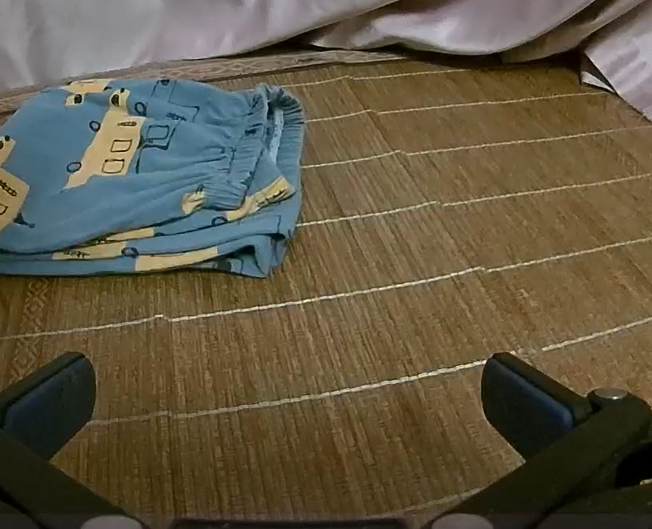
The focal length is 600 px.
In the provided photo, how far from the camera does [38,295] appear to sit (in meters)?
0.29

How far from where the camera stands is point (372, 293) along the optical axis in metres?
0.29

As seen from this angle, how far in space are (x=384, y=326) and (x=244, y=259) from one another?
79mm

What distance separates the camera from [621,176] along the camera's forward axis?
1.216 feet

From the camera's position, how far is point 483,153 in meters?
0.39

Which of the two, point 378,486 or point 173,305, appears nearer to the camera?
point 378,486

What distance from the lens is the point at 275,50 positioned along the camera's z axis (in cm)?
52.3

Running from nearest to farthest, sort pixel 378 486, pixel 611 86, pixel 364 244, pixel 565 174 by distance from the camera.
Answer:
pixel 378 486 → pixel 364 244 → pixel 565 174 → pixel 611 86

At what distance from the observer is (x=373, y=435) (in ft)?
0.74

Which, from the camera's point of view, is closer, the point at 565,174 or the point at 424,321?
the point at 424,321

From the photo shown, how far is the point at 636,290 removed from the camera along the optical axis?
284 millimetres

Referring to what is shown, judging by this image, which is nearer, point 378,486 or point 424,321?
point 378,486

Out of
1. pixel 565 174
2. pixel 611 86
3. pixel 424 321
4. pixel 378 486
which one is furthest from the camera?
pixel 611 86

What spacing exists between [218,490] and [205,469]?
0.01 m

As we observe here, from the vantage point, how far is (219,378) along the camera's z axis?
9.80 inches

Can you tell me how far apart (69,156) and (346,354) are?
0.742 ft

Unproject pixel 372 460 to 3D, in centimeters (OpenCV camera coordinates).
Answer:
(1.8, 7.5, 21.8)

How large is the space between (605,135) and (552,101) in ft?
0.21

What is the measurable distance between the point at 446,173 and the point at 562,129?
123mm

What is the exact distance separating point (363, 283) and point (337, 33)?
302mm

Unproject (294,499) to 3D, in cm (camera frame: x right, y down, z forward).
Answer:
(-1.1, 8.5, 20.4)

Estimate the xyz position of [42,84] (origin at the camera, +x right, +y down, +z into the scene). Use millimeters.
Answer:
(-272, -171, 508)

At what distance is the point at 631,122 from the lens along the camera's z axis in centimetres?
43.5
